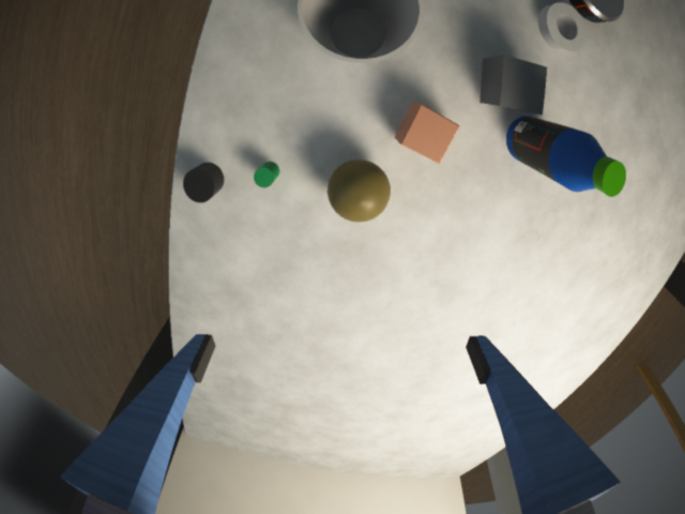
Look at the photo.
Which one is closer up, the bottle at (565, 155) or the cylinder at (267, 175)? The bottle.
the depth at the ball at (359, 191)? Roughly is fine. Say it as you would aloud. Eleven inches.
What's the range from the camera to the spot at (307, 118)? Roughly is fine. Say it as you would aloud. Twelve inches.
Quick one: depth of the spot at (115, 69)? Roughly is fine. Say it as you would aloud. Thirty-two inches.
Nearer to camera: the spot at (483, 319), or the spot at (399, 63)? The spot at (399, 63).
